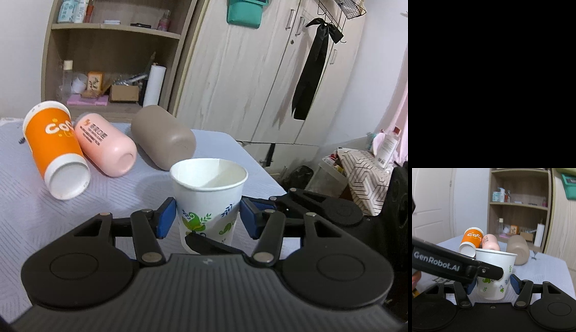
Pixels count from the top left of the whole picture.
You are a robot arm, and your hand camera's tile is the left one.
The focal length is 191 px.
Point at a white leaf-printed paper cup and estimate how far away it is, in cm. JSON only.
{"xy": [209, 201], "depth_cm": 12.4}
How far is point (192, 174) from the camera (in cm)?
17.0
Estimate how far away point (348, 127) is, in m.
1.038
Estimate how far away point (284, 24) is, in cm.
58.5
